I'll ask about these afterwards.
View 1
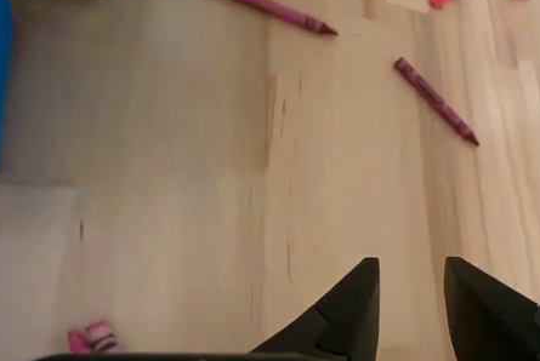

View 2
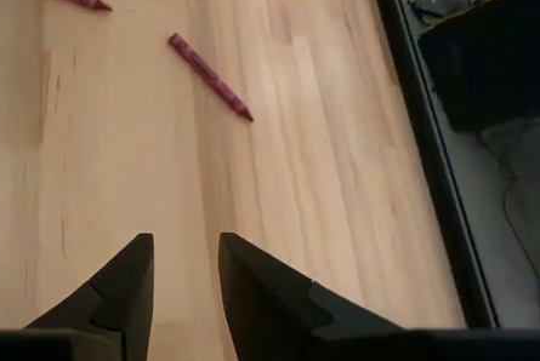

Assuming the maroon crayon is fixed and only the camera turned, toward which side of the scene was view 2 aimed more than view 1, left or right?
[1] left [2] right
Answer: [2] right
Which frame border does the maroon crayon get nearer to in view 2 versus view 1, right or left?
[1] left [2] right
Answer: [1] left
